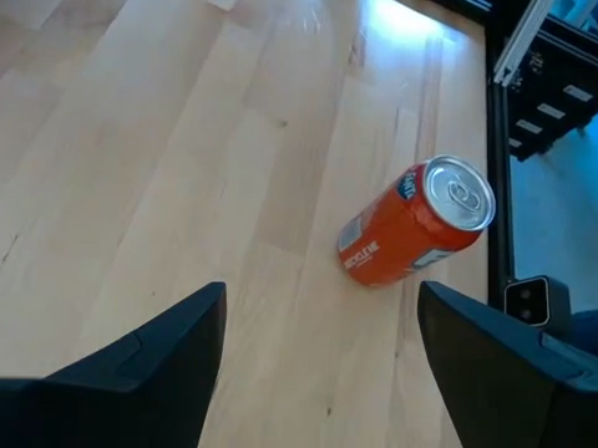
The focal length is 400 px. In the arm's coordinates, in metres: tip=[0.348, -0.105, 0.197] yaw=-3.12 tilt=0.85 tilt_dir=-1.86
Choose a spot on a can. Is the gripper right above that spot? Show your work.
Can: pixel (429, 217)
Where the gripper would land: (202, 376)
Gap right in the image ≈ 0.115 m
Gap up in the image ≈ 0.085 m
Image right, in the arm's axes = (cos(yaw), sin(yaw)) = (cos(-3.12), sin(-3.12)) = (-1.000, -0.022)
Image up, in the arm's axes = (-sin(yaw), cos(yaw)) = (0.022, -1.000)
Move = gap right × image right + gap up × image up = 0.115 × (-1.000, -0.022) + 0.085 × (0.022, -1.000) = (-0.113, -0.088) m
Goal = tip + move = (0.348, -0.105) + (-0.113, -0.088) = (0.235, -0.193) m
Distance to move = √((-0.113)² + (-0.088)²) = 0.143 m
Lined up (within 0.02 m)? 0.143 ≥ 0.02, so no
